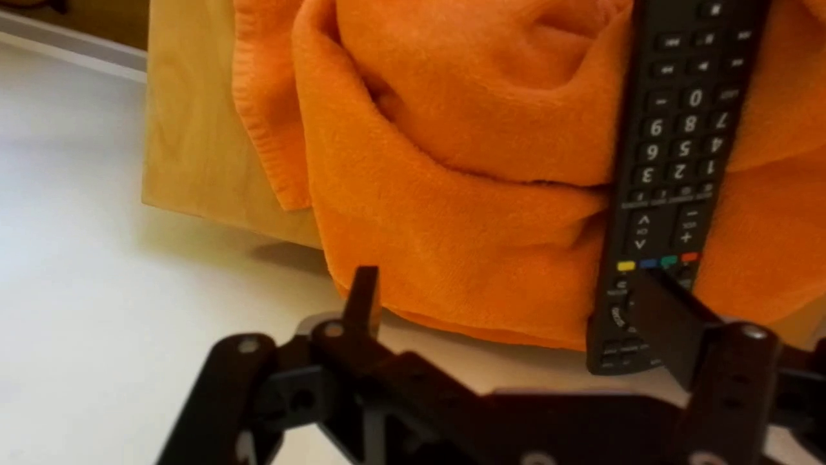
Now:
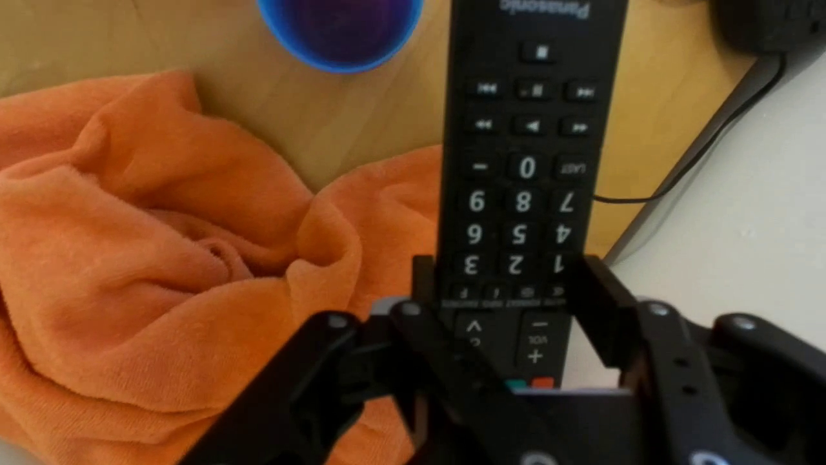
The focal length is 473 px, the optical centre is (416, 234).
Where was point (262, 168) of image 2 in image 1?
out of view
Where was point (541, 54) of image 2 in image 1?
out of view
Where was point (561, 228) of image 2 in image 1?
moved
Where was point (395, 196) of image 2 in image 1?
out of view
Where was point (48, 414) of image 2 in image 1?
[475, 213]
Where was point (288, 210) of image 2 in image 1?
out of view
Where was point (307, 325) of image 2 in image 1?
on the gripper
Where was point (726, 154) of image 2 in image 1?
out of view
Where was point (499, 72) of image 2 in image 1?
out of view
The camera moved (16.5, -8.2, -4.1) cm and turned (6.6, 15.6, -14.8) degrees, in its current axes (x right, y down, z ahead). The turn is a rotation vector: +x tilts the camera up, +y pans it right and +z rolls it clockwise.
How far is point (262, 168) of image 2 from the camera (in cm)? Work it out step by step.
Same point in image 1: out of view, so can't triangulate
Depth ≈ 30.7 cm
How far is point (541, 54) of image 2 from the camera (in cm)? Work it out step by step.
Same point in image 1: out of view, so can't triangulate
Depth ≈ 13.3 cm
